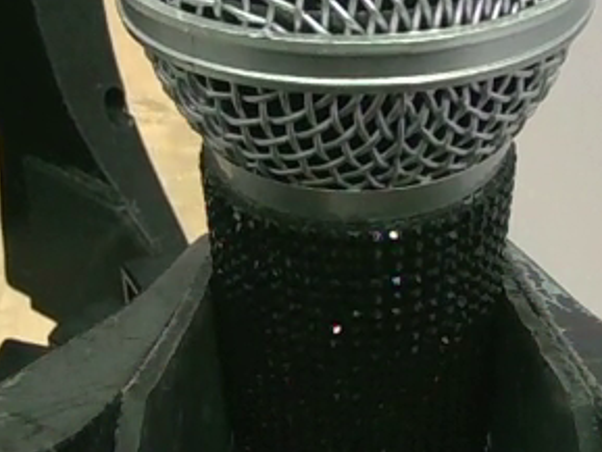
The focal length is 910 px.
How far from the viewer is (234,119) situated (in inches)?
3.39

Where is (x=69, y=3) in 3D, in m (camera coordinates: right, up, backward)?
(-0.047, 0.046, -0.188)

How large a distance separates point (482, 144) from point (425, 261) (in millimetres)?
15

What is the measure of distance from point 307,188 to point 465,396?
0.04 m

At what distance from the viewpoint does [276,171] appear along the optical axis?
91 millimetres

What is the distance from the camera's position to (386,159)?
0.283 ft

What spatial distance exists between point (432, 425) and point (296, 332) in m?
0.02

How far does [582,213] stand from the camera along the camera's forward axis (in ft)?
1.69

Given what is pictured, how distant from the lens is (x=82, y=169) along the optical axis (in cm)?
19.9

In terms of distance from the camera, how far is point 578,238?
0.52 m

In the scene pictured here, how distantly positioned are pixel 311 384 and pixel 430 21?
0.05 meters

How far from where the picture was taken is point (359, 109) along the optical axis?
8.1cm

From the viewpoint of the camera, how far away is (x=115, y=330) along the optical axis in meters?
0.10

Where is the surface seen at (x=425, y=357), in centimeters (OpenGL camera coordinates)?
(1.5, -1.5, -10.6)

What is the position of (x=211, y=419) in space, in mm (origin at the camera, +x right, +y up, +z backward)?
(-11, -23, -113)

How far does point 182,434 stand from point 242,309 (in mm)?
18

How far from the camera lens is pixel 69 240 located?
211mm
